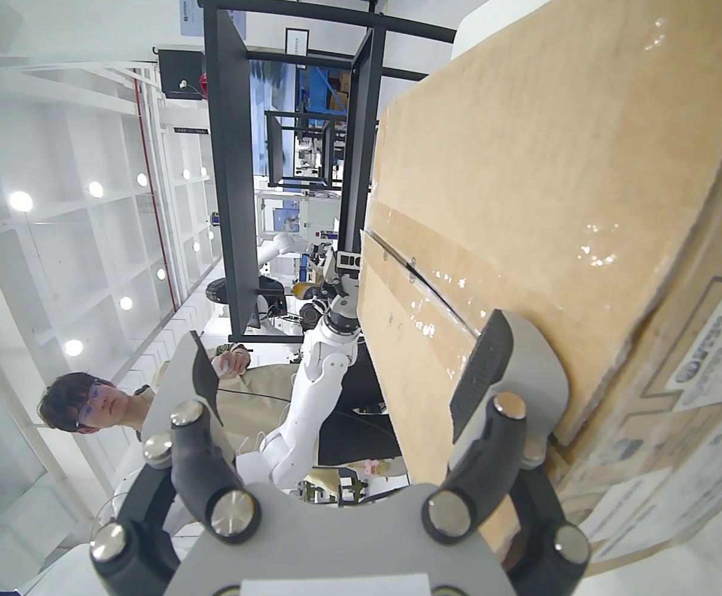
Q1. depth from camera for pixel [457, 210]
Reply in plain English.
A1. That's 141 millimeters.

Q2. depth from camera for pixel [655, 120]
Reply in plain English.
A2. That's 57 millimeters.

Q3. depth from camera for pixel [493, 438]
Reply in plain English.
A3. That's 68 millimeters.

Q4. depth from camera for pixel [406, 510]
Reply in plain English.
A4. That's 57 millimeters.

Q5. depth from camera for pixel [247, 246]
Reply in plain English.
A5. That's 816 millimeters.

